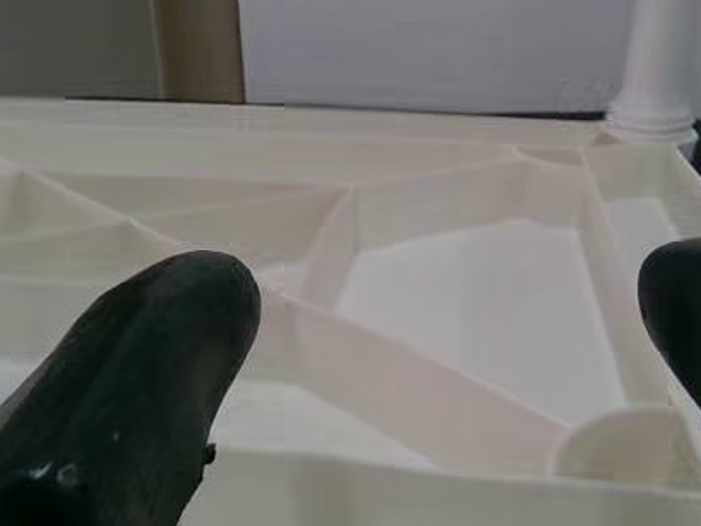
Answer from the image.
Between the surface at (477, 523) and the surface at (647, 149), the nearer to the camera turns out to be the surface at (477, 523).
Between the surface at (537, 179) and the surface at (503, 374), the nearer to the camera turns out to be the surface at (503, 374).
Between the surface at (355, 14) and the surface at (489, 189), the nearer to the camera turns out to be the surface at (489, 189).
